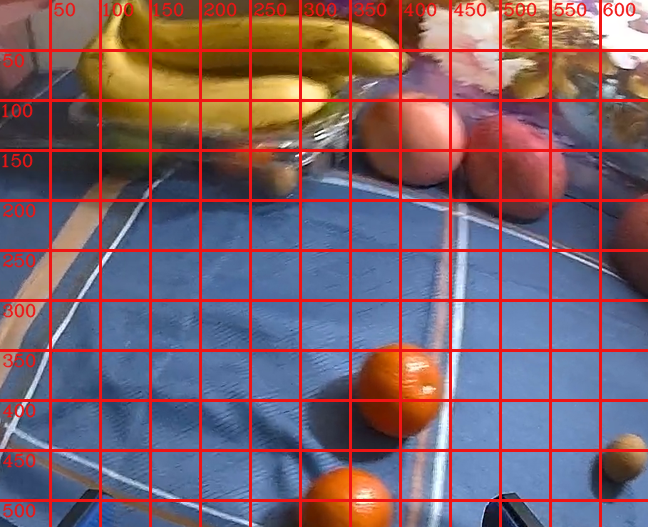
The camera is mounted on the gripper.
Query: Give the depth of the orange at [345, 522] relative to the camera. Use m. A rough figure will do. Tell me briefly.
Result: The camera is 0.13 m from the orange at [345, 522].
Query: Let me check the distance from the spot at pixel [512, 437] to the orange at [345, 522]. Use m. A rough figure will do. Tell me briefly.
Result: About 0.10 m, straight-line.
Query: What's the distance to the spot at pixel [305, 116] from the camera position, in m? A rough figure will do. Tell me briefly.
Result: Close to 0.25 m.
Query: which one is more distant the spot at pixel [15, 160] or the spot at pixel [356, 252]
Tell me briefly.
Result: The spot at pixel [15, 160].
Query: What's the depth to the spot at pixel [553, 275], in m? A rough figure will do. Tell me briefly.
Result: 0.26 m or so.
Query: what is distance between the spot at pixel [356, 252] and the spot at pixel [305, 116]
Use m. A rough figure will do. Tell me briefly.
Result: Roughly 0.09 m.
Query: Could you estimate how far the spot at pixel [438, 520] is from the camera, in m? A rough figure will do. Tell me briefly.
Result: Its depth is about 0.16 m.
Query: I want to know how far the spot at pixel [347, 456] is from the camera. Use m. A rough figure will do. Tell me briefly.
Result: 0.17 m, roughly.
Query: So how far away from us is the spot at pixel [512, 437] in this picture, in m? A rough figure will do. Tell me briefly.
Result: That's 0.19 m.
